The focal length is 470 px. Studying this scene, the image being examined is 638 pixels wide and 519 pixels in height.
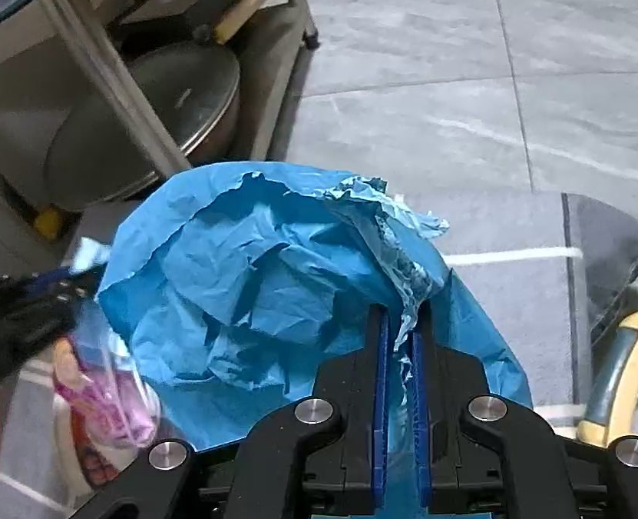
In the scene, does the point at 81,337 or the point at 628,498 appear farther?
the point at 81,337

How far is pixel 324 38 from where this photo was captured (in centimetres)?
96.2

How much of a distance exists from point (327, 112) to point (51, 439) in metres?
0.685

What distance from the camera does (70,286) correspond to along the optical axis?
26.2 cm

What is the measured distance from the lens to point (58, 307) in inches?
8.97

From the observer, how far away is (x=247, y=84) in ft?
2.451

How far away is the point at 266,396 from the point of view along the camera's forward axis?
0.472 ft

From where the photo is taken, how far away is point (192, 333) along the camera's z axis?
0.472ft

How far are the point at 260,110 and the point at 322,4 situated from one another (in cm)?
53.8

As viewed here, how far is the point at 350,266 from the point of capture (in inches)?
4.60

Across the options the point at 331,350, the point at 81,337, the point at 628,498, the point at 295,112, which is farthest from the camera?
the point at 295,112

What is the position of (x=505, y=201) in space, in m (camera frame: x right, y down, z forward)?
(0.146, -0.045, 0.350)

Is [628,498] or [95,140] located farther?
[95,140]

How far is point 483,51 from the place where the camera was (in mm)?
791

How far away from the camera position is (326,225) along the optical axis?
12.0 cm

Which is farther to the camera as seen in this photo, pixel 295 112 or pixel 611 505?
pixel 295 112

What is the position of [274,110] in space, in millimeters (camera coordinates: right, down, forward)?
(-76, -234, 728)

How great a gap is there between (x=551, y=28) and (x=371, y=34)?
38.2 cm

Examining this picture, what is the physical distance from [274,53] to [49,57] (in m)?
0.432

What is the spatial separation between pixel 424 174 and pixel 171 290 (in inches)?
23.39

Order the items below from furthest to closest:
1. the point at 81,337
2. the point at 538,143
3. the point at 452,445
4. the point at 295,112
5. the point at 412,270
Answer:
the point at 295,112 → the point at 538,143 → the point at 81,337 → the point at 412,270 → the point at 452,445

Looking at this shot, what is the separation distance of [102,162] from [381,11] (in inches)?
28.47

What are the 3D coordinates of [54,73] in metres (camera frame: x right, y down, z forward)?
(-0.506, -0.317, 0.728)
